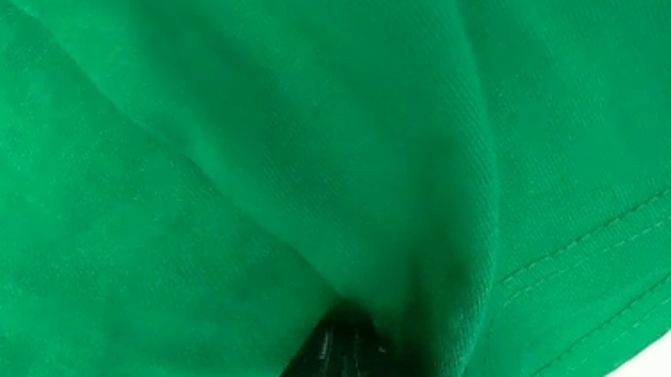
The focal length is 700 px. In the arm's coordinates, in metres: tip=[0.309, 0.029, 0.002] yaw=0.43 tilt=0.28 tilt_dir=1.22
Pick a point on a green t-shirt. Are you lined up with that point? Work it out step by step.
Green t-shirt: pixel (136, 82)
Where the gripper would land: (341, 336)
Gap right in the image ≈ -0.031 m
Gap up in the image ≈ 0.063 m
Image right, in the arm's axes = (cos(yaw), sin(yaw)) = (cos(0.43), sin(0.43)) = (0.909, 0.417)
Image up, in the arm's axes = (-sin(yaw), cos(yaw)) = (-0.417, 0.909)
Move = gap right * image right + gap up * image up = -0.031 * (0.909, 0.417) + 0.063 * (-0.417, 0.909) = (-0.054, 0.044) m
Goal = tip + move = (0.309, 0.029) + (-0.054, 0.044) = (0.255, 0.073) m
Distance to move = sqrt((-0.054)^2 + 0.044^2) = 0.070 m
Lined up (within 0.02 m)? 0.070 >= 0.02, so no
